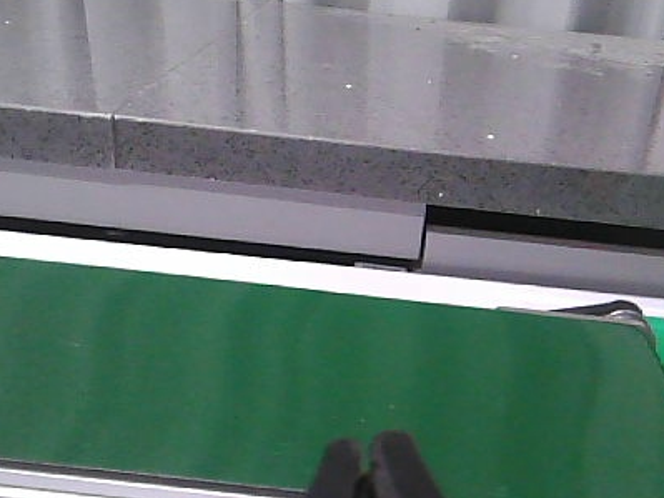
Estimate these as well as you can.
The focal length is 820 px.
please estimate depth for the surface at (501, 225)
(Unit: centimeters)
The distance from the camera to the surface at (501, 225) is 59.8 cm.
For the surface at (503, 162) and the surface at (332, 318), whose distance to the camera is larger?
Out of the surface at (503, 162) and the surface at (332, 318), the one further from the camera is the surface at (503, 162).
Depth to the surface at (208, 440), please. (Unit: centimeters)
The camera is separated from the surface at (208, 440) by 30.0 cm.
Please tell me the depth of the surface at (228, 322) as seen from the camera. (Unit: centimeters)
In camera coordinates, the surface at (228, 322) has a depth of 37.8 cm.
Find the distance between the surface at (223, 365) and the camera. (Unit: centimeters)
The surface at (223, 365) has a depth from the camera of 34.5 cm.
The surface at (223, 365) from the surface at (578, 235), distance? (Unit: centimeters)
The straight-line distance between the surface at (223, 365) and the surface at (578, 235) is 34.2 cm.
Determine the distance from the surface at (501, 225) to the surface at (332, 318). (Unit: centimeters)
The distance of the surface at (501, 225) from the surface at (332, 318) is about 24.9 cm.
